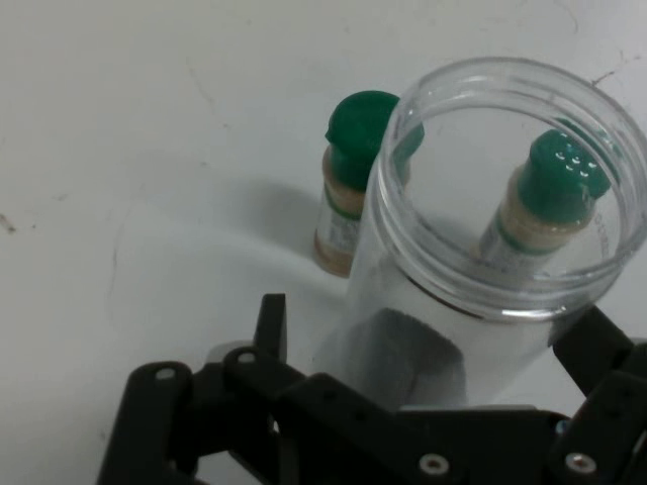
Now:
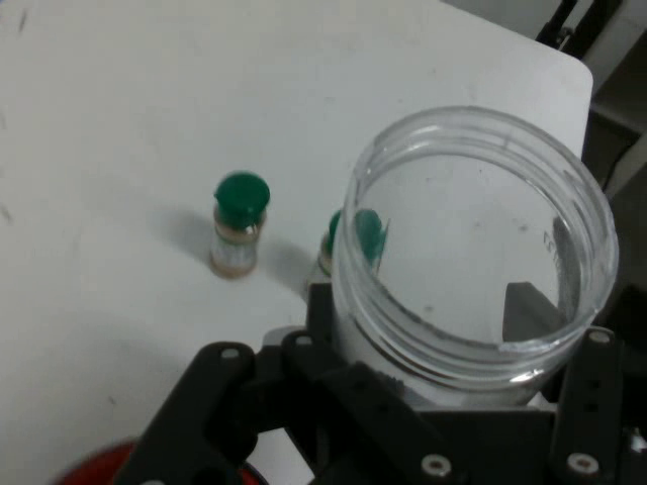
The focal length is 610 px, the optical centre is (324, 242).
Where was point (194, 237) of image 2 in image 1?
[284, 218]
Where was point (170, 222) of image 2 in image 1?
[245, 201]
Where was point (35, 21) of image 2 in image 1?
out of view
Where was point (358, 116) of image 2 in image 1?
[479, 13]
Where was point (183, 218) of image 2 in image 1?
[263, 193]
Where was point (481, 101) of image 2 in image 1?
out of view
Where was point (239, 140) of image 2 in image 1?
[319, 71]
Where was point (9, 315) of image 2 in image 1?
[28, 379]
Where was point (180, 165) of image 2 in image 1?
[243, 117]
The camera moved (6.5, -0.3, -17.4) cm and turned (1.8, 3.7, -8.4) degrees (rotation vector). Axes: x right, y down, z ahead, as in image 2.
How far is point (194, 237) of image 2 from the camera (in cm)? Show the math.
Match in image 1: (284, 218)
Lens distortion: small
With the camera's turn undone = (284, 218) rotated by (-1.8, -3.7, 8.4) degrees = (247, 229)
Shift in x = 247 - 194 = 53 px
Pixels from centre = 247 - 324 = -77 px
Depth = (focal length · move right - pixels from centre · move ahead) / shift = (610 · 6.5 - (-77) · (-17.4)) / 53 = (3965 - 1339.8) / 53 = 2625.2 / 53 = 49.5 cm
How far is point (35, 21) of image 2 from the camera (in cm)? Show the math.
Match in image 1: out of view, so can't triangulate
Depth by eye ≈ 59.1 cm
